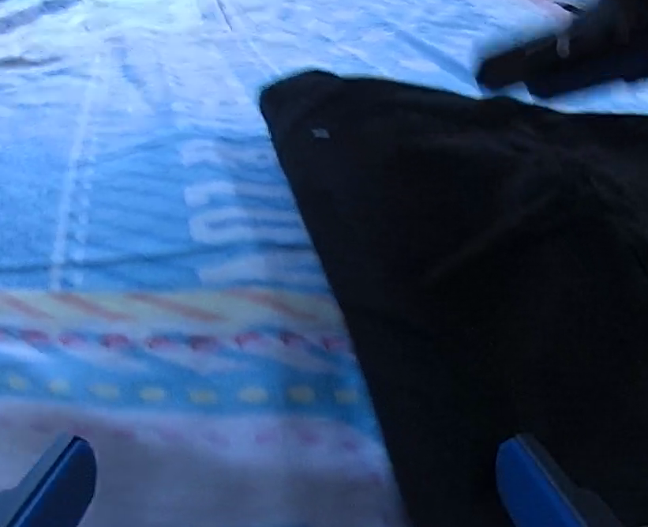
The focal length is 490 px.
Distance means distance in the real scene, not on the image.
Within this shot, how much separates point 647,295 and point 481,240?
2.75 inches

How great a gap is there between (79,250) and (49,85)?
7.44 inches

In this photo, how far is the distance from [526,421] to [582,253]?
0.214 ft

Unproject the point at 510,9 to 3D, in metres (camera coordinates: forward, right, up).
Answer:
(0.664, 0.303, 0.411)

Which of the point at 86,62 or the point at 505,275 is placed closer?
the point at 505,275

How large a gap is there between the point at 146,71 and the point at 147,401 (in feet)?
0.805

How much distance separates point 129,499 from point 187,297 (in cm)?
6.7

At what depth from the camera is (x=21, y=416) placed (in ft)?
0.372

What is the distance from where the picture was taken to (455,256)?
0.151 m

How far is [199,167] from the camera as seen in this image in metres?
0.202

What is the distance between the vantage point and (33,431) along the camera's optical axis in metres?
0.111

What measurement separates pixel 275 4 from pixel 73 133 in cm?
33.3

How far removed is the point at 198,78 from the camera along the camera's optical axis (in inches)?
11.20

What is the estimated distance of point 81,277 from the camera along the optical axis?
0.151 meters

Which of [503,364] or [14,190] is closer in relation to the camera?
[503,364]

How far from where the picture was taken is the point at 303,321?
150mm

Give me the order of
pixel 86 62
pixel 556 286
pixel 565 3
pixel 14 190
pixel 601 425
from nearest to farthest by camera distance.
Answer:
pixel 601 425 → pixel 556 286 → pixel 14 190 → pixel 86 62 → pixel 565 3

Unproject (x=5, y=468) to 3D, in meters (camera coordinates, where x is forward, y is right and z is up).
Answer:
(0.103, -0.087, -0.055)

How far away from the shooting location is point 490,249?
0.151m

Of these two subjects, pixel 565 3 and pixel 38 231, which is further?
pixel 565 3

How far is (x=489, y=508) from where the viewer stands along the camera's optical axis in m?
0.109

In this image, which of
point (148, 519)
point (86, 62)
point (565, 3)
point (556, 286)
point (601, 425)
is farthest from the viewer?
point (565, 3)

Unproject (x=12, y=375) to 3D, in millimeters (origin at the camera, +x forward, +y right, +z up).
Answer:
(121, -94, -32)
